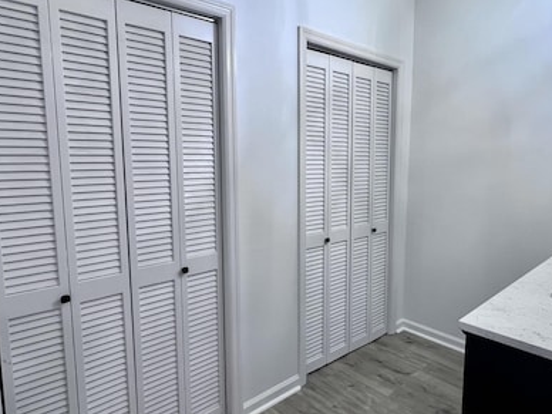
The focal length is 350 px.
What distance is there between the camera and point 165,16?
1.52 meters

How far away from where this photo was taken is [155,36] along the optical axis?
1.50 meters

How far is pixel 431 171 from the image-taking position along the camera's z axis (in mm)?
2619

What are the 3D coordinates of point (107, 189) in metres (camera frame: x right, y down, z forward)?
(-0.69, -0.07, 1.44)

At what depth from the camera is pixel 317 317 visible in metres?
2.32

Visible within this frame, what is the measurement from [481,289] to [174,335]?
207cm

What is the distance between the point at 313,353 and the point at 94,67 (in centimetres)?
203

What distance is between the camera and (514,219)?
2238 mm

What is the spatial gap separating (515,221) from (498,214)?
0.11 metres

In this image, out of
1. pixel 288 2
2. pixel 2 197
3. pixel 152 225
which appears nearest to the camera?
pixel 2 197

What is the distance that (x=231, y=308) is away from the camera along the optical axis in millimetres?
1815

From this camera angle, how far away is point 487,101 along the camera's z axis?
229 cm

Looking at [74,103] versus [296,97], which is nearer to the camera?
[74,103]

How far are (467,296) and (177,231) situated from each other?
210cm

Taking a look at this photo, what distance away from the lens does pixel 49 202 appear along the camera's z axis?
4.32 ft

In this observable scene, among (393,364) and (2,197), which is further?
(393,364)

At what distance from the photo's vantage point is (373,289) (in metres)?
2.68

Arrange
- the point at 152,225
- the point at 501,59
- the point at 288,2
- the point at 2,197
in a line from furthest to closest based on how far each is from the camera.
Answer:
1. the point at 501,59
2. the point at 288,2
3. the point at 152,225
4. the point at 2,197

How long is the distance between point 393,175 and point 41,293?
230cm

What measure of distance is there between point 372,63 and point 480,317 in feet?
6.22

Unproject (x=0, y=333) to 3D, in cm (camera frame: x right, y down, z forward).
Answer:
(-96, 44, 126)

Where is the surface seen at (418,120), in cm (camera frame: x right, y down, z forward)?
(111, -67, 266)

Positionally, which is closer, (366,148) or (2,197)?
(2,197)
